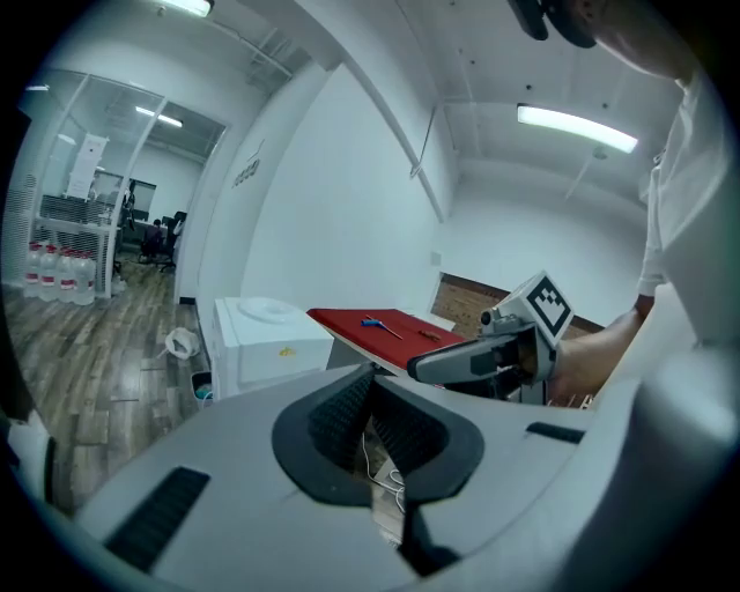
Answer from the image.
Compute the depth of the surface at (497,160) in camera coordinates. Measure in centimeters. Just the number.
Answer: 173.5
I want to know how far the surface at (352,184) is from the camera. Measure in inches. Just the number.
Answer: 36.1
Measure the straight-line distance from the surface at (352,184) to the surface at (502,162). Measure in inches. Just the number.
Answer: 95.8
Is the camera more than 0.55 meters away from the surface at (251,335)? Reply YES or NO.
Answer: NO
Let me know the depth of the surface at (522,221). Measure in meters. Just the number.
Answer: 1.943
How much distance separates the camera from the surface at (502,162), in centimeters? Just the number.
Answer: 174.0
